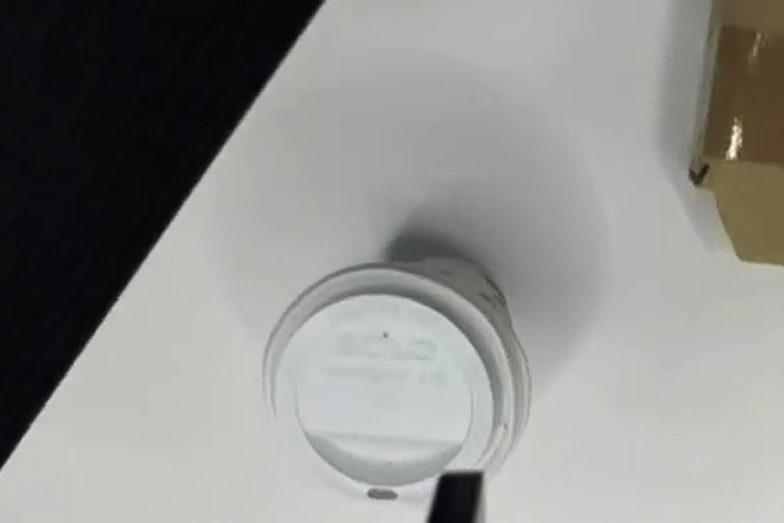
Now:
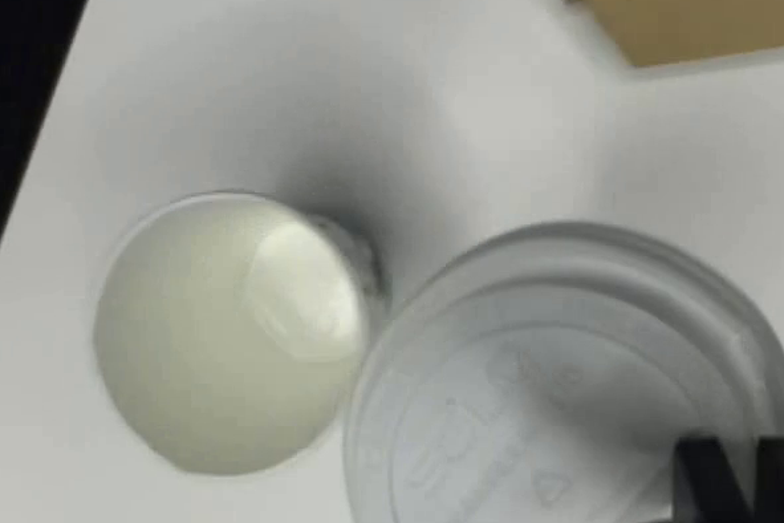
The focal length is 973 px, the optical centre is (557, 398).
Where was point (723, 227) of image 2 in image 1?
[774, 386]
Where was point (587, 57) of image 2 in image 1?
[695, 224]
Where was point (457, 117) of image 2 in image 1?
[572, 248]
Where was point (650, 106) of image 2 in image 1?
[739, 276]
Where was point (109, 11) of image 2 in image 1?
[292, 93]
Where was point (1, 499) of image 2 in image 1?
[96, 480]
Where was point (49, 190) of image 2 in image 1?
[202, 231]
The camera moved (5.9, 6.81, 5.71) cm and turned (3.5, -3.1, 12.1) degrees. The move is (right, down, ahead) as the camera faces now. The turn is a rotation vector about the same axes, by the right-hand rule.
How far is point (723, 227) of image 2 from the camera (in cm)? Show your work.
In image 1: (774, 386)
Lens distortion: small
With the camera's turn undone = (774, 386) rotated by (-3.5, 3.1, -12.1) degrees = (828, 394)
Shift in y = 394 - 227 = 167 px
Pixels from centre = 394 - 398 = -4 px
Depth = (focal length × move down - pixels from centre × move ahead) / shift = (973 × 6.81 - (-4) × 5.71) / 167 = (6626.13 - (-22.84)) / 167 = 6648.97 / 167 = 39.8 cm
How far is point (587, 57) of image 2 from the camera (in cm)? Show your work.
In image 1: (695, 224)
Lens distortion: small
With the camera's turn undone = (695, 224) rotated by (-3.5, 3.1, -12.1) degrees = (714, 253)
Shift in y = 253 - 57 = 196 px
Pixels from centre = 253 - 398 = -145 px
Depth = (focal length × move down - pixels from centre × move ahead) / shift = (973 × 6.81 - (-145) × 5.71) / 196 = (6626.13 - (-827.95)) / 196 = 7454.08 / 196 = 38.0 cm
